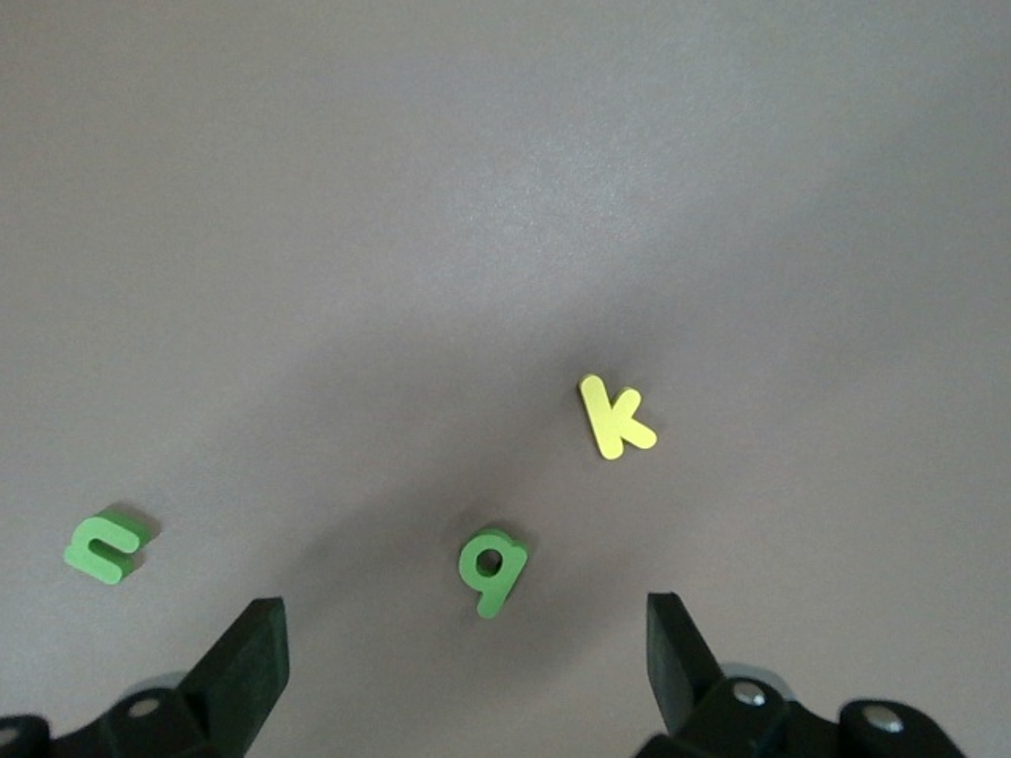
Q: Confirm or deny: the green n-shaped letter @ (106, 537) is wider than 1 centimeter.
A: yes
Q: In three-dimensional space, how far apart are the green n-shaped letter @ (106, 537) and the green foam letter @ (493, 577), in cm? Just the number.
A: 15.1
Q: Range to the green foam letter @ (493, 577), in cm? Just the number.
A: 23.9
